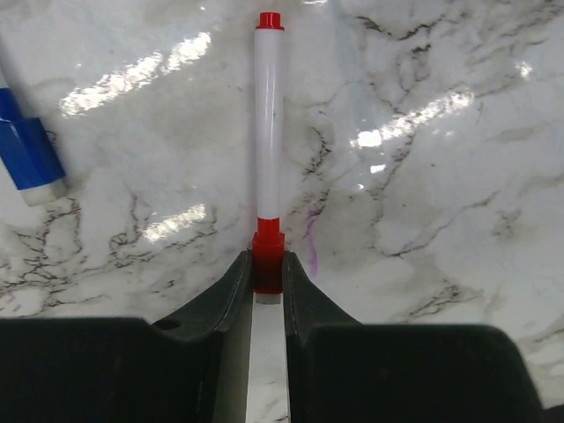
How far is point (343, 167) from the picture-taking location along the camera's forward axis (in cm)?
14.1

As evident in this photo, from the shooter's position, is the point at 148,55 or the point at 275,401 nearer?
the point at 148,55

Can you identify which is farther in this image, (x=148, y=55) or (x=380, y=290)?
(x=380, y=290)

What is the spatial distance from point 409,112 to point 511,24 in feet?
0.150

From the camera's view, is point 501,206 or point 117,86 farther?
point 501,206

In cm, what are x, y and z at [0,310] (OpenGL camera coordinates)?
(-12.9, -4.3, -15.5)

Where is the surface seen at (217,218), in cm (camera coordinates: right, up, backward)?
(-2.8, -0.1, -14.5)

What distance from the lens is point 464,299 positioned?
0.173 metres

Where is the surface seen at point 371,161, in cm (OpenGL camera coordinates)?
(3.5, 2.2, -14.0)

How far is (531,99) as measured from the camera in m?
0.135

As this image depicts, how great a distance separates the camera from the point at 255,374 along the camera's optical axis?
18.2 cm

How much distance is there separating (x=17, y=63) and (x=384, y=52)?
12.8 cm

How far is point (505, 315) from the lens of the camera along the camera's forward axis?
179 millimetres

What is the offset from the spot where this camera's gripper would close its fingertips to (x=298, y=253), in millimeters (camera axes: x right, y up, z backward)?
(13, 2, -6)

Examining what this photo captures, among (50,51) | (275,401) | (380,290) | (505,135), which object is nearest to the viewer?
(50,51)

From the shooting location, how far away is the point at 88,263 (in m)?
0.149

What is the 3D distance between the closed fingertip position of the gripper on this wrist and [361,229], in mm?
43

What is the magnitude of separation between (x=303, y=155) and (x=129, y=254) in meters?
0.086

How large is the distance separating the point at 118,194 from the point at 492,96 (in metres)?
0.153

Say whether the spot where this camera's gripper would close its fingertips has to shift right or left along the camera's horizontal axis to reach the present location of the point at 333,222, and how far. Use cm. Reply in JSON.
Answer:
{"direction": "right", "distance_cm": 2.8}

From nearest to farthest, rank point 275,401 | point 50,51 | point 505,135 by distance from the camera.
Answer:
point 50,51 < point 505,135 < point 275,401

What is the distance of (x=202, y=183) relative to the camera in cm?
13.8

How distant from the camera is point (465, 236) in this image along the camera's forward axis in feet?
0.519

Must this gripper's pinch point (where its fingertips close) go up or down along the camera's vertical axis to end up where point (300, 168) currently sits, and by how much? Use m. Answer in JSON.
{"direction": "up", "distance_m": 0.038}

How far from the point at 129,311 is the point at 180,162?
0.077 meters

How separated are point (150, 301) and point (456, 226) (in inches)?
5.68

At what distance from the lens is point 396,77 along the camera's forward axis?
128 mm
